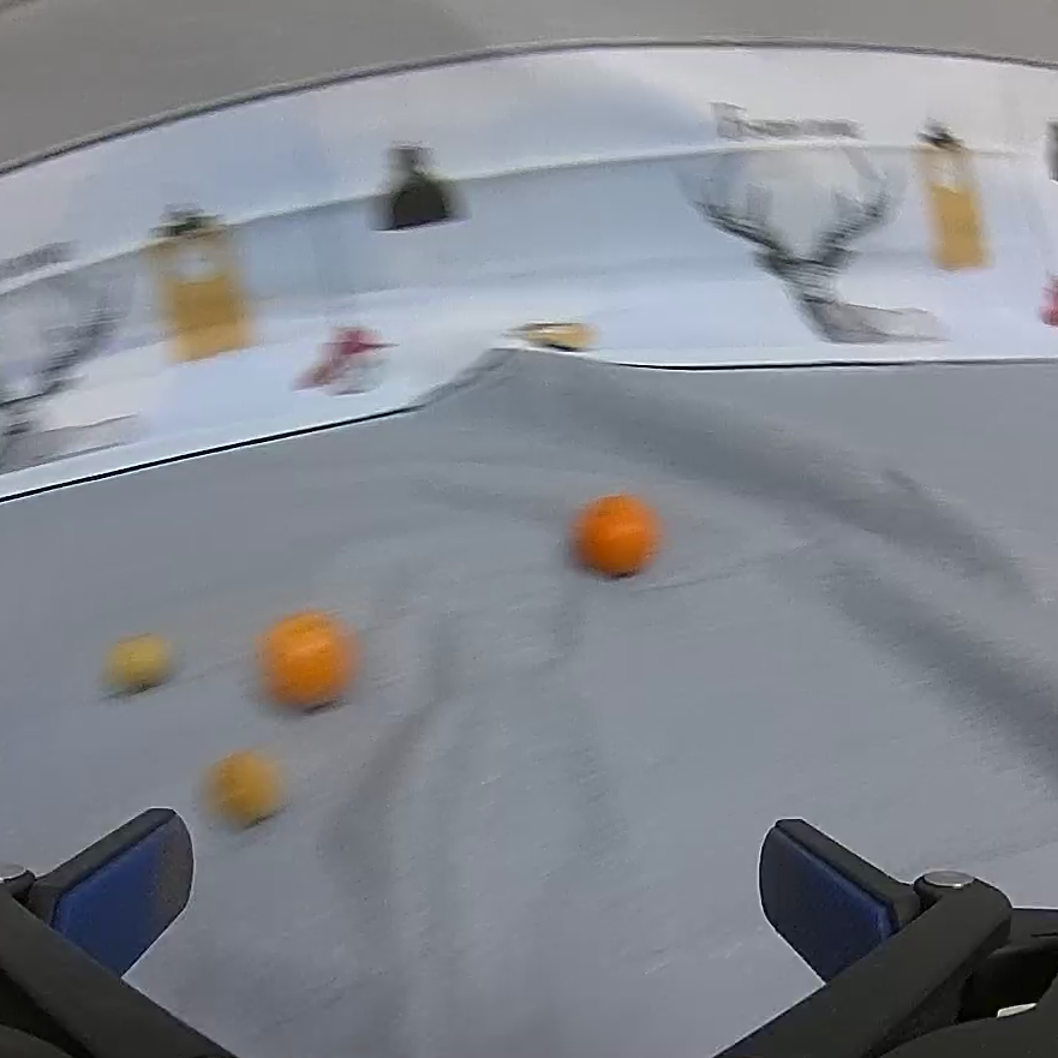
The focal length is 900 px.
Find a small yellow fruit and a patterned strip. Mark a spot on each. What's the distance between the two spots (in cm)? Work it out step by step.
Small yellow fruit: at (243, 788), depth ≈ 31.8 cm
Patterned strip: at (607, 227), depth ≈ 60.5 cm
Difference across the image ≈ 38.5 cm
Depth difference = 60.5 - 31.8 = 28.7 cm
Distance = √(difference across the image² + depth difference²) = √(38.5² + 28.7²) = 48.0 cm
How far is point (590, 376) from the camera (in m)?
0.499
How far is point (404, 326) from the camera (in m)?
0.602
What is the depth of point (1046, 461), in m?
0.466
